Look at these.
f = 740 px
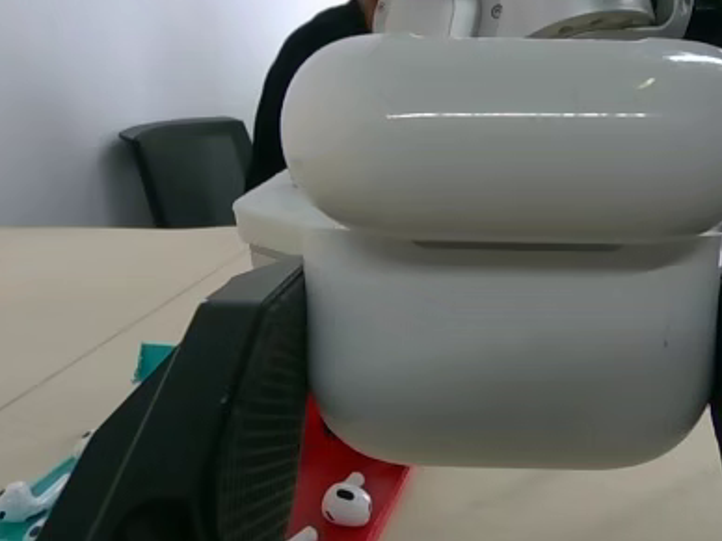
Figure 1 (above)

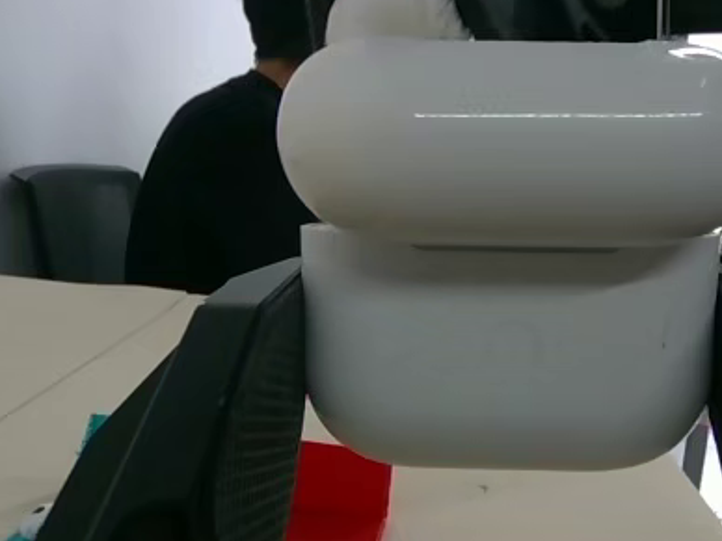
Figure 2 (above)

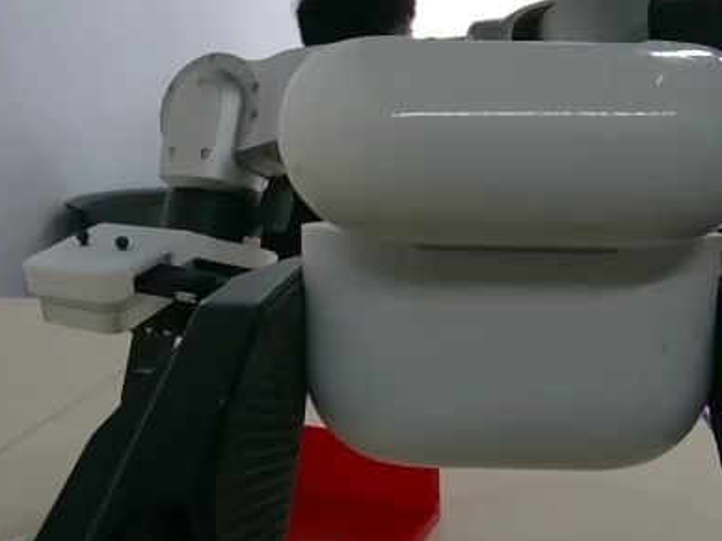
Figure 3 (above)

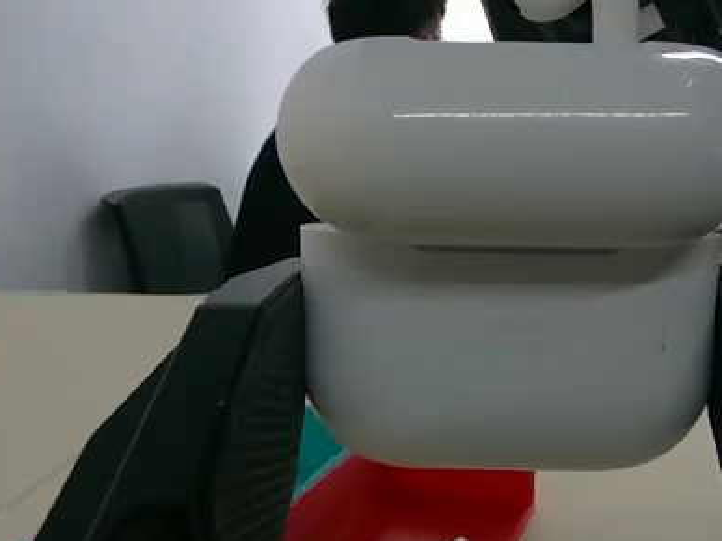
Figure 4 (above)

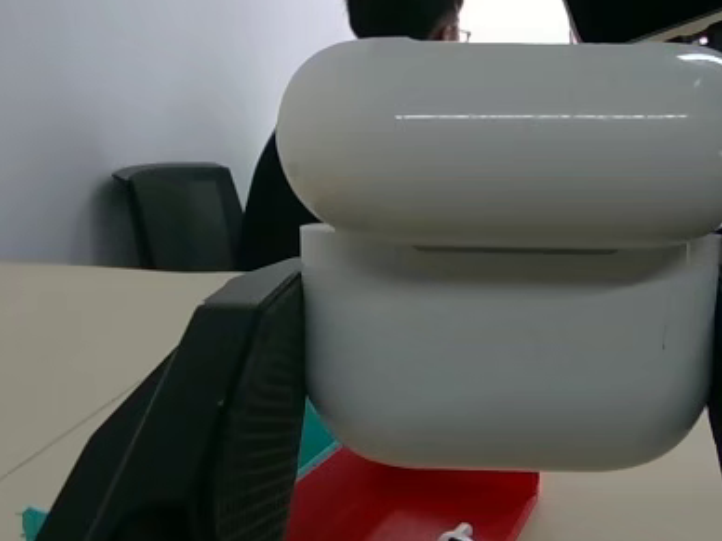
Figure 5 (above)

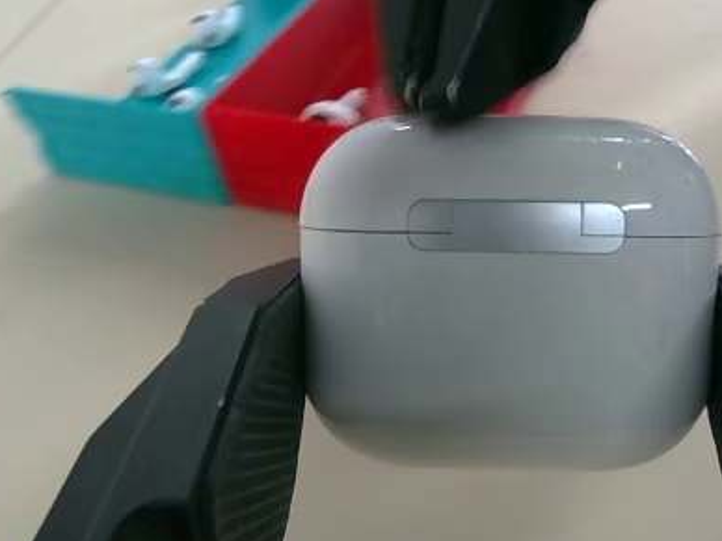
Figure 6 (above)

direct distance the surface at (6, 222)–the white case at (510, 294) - 28.0 centimetres
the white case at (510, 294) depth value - 8.5 centimetres
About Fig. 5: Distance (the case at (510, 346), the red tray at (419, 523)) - 28.0 centimetres
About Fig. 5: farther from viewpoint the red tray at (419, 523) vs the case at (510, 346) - the red tray
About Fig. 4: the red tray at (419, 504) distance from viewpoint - 36.8 centimetres
